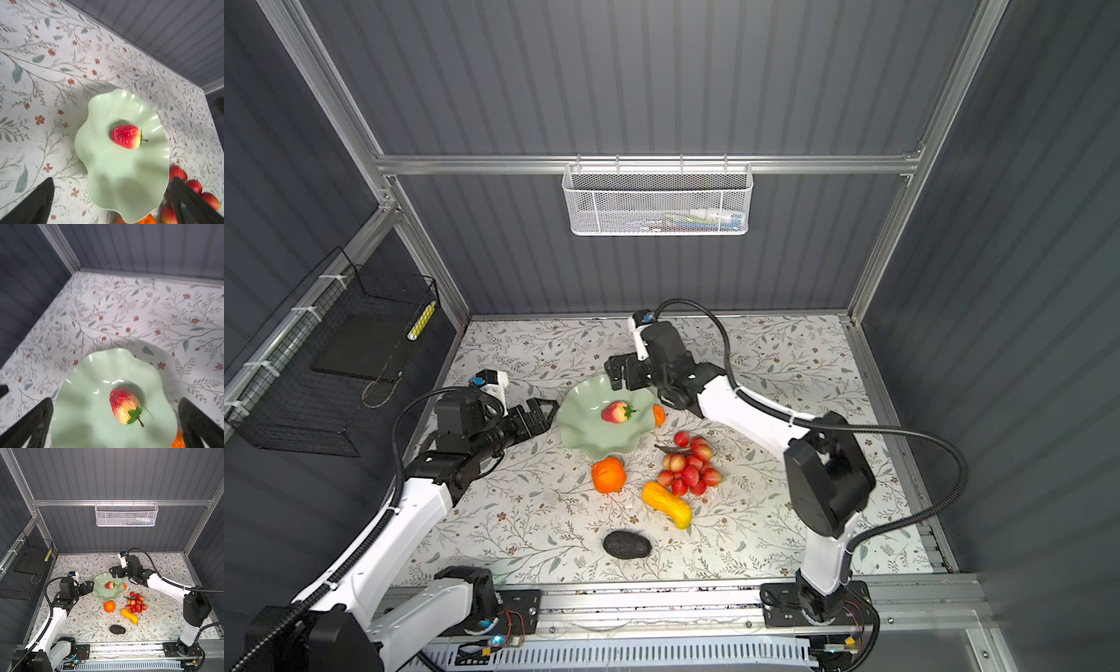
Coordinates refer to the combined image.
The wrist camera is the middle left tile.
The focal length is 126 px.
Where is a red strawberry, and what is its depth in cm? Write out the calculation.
Pixel: (124, 405)
Edge pixels: (113, 412), (140, 404)
Span in pixels = sqrt((140 - 113)^2 + (412 - 404)^2) = 28 px
True span: about 5.2 cm
Distance from the camera = focal length * true span / span in pixels = 126 * 5.2 / 28 = 23.4 cm
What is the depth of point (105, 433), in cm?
25.7
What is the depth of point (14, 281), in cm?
46.4
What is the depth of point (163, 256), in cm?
38.1
